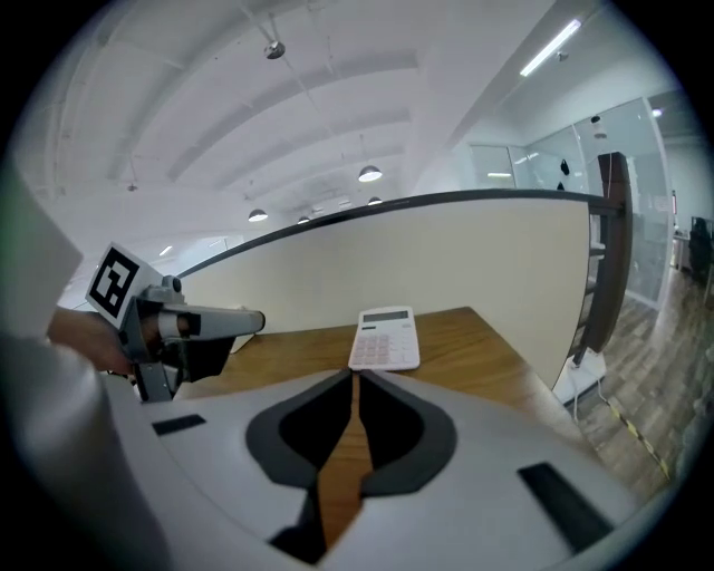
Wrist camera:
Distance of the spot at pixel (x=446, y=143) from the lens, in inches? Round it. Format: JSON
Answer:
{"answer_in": 80}
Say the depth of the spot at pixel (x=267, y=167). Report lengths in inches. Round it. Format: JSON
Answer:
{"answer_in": 130}
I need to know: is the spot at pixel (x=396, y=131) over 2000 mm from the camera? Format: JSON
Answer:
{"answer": true}
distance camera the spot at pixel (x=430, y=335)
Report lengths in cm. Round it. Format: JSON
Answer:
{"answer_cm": 31}
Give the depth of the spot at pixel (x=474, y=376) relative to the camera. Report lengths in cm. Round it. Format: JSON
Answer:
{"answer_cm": 19}
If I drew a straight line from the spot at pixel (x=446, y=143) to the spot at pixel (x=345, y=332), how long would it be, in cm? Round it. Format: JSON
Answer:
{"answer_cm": 321}
